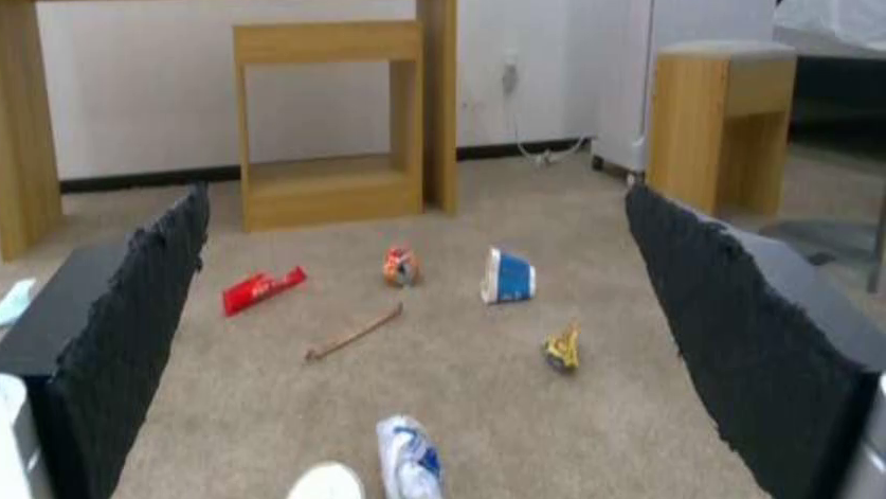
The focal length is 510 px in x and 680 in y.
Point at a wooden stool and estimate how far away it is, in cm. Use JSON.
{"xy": [722, 93], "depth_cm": 143.8}
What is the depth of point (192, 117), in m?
2.084
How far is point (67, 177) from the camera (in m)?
2.015
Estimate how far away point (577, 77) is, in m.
2.410
